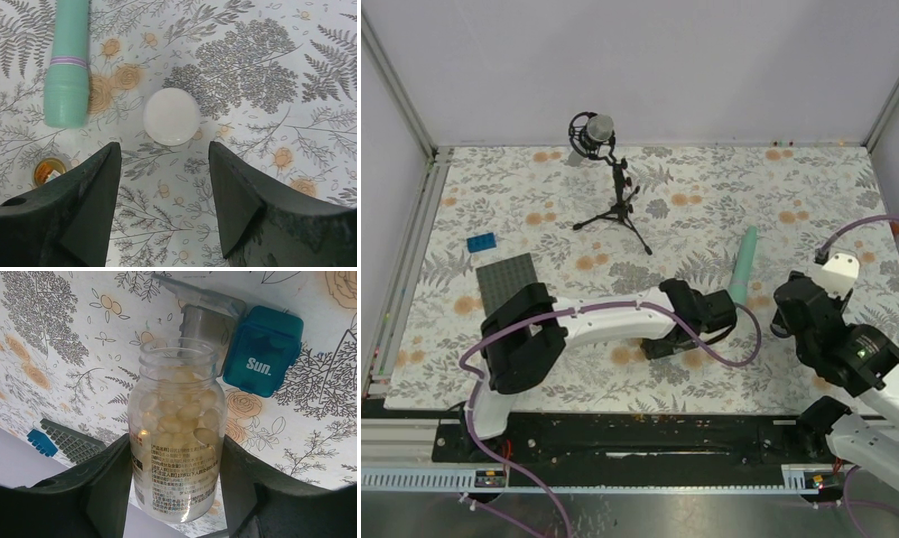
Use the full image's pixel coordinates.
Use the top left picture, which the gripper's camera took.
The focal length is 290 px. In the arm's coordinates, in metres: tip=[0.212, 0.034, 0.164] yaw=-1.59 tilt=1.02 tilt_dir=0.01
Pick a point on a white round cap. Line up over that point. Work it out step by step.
White round cap: pixel (171, 116)
Going straight down, the gripper lands at: (173, 153)
Error right in the image ≈ 0.001 m
Error up in the image ≈ 0.028 m
Image right, in the arm's axes = (cos(yaw), sin(yaw)) = (cos(-1.59), sin(-1.59)) = (-0.019, -1.000)
Image up, in the arm's axes = (-sin(yaw), cos(yaw)) = (1.000, -0.019)
Move = error right * image right + error up * image up = 0.001 * (-0.019, -1.000) + 0.028 * (1.000, -0.019) = (0.028, -0.002) m
Goal = tip + move = (0.212, 0.034) + (0.028, -0.002) = (0.240, 0.032) m
Distance to move = sqrt(0.028^2 + (-0.002)^2) = 0.028 m
Lined up before moving (within 0.02 m)? 0.028 >= 0.02, so no
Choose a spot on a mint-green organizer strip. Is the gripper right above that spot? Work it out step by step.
Mint-green organizer strip: pixel (69, 43)
Going straight down, the gripper lands at: (173, 153)
Error right in the image ≈ -0.102 m
Error up in the image ≈ 0.110 m
Image right, in the arm's axes = (cos(yaw), sin(yaw)) = (cos(-1.59), sin(-1.59)) = (-0.019, -1.000)
Image up, in the arm's axes = (-sin(yaw), cos(yaw)) = (1.000, -0.019)
Move = error right * image right + error up * image up = -0.102 * (-0.019, -1.000) + 0.110 * (1.000, -0.019) = (0.112, 0.100) m
Goal = tip + move = (0.212, 0.034) + (0.112, 0.100) = (0.324, 0.134) m
Distance to move = sqrt(0.112^2 + 0.100^2) = 0.150 m
Lined up (within 0.02 m)? 0.150 >= 0.02, so no
